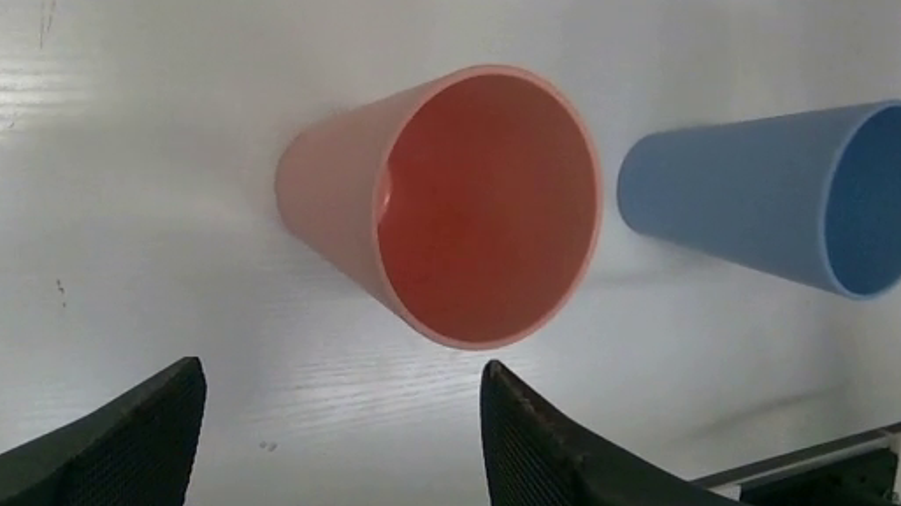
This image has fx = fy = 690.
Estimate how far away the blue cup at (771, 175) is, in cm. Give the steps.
Actual size ≈ 7.2 cm
Opposite edges: (771, 118), (771, 274)
Apparent size = 274 − 118 = 156 px
Distance = focal length × actual size ÷ apparent size = 690 × 7.2 ÷ 156 = 31.8 cm
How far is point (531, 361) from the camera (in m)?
0.397
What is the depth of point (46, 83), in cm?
26.5
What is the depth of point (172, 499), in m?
0.129
